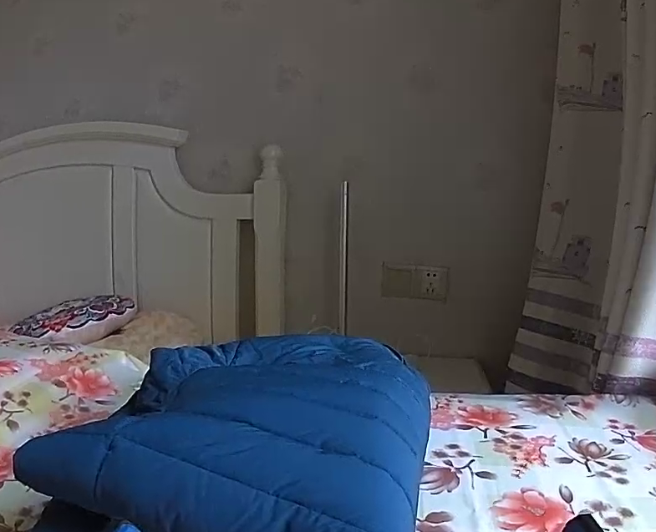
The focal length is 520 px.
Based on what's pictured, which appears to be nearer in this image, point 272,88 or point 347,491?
point 347,491

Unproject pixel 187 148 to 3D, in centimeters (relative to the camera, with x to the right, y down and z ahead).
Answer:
(-39.6, -34.8, 141.1)

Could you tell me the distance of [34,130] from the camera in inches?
57.83

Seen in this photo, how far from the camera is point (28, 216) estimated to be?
4.800ft

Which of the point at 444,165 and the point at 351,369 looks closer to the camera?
the point at 351,369

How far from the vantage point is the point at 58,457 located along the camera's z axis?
0.838 feet

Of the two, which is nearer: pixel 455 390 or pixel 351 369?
pixel 351 369

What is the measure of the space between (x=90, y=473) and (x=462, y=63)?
1323 millimetres

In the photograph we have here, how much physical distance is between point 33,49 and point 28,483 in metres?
1.75

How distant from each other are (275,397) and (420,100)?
1.14m

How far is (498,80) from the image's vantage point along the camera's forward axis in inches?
49.98

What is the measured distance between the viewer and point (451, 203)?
131.7 cm

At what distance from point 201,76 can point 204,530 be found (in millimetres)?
1384

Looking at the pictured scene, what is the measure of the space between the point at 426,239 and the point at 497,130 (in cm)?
35.4

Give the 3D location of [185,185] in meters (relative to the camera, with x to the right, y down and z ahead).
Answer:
(-0.389, -0.232, 1.380)

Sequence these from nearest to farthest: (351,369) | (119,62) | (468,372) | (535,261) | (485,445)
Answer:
(351,369), (485,445), (535,261), (468,372), (119,62)

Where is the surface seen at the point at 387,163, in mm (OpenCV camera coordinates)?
(152, -274, 1334)

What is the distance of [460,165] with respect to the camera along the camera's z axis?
51.41 inches

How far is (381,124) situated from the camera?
132.8cm

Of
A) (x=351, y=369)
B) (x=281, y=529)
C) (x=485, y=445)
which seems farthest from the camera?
(x=485, y=445)

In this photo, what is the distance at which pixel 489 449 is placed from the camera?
19.22 inches

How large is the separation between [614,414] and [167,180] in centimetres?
123.0

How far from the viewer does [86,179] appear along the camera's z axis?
141.9 centimetres
